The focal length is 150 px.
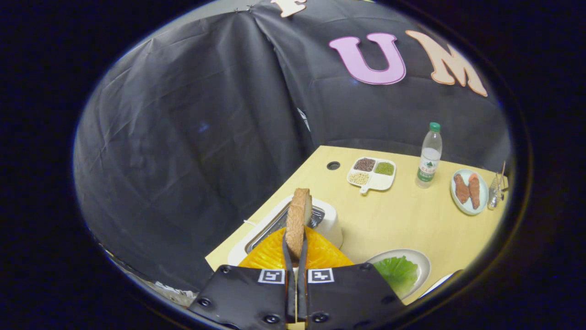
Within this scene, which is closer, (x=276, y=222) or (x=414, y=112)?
(x=276, y=222)

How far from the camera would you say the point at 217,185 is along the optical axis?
0.59m

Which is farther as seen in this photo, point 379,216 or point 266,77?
point 266,77

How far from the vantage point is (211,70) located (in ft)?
1.37

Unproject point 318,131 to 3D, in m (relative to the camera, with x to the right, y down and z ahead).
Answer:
(0.107, -0.234, 0.745)

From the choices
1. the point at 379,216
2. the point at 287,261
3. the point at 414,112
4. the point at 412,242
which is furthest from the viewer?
the point at 414,112

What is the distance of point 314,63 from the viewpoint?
0.51m

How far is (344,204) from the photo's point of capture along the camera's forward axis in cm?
41.0

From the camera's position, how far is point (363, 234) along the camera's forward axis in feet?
1.02

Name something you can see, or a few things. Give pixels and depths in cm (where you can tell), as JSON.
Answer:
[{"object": "toaster", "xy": [329, 224], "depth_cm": 20.3}, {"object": "plate", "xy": [423, 263]}, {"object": "worktop", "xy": [403, 220], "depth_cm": 29.8}, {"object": "bread slice", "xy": [298, 220], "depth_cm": 12.1}]

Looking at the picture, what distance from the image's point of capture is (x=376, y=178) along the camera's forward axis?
0.43 metres

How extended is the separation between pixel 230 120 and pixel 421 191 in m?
0.77

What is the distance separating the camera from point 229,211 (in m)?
0.65

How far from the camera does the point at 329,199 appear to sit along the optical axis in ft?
1.45

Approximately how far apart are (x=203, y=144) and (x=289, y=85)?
511 mm

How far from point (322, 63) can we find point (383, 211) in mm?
706

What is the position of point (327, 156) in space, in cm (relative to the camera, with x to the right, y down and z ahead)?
(13.1, -7.6, 65.4)

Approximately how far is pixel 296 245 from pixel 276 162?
2.227ft
